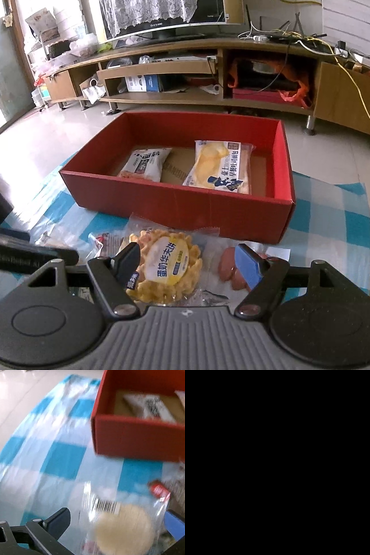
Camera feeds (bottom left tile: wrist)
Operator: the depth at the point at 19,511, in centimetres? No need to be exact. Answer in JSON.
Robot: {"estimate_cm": 20}
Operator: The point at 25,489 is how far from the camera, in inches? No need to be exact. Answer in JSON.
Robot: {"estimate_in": 8}
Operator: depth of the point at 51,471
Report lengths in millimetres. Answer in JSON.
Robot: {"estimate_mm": 226}
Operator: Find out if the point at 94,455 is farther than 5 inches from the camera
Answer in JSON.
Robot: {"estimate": true}
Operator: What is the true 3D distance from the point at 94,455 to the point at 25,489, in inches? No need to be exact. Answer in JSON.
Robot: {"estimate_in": 4}
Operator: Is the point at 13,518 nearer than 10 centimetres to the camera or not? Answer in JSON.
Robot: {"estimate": false}
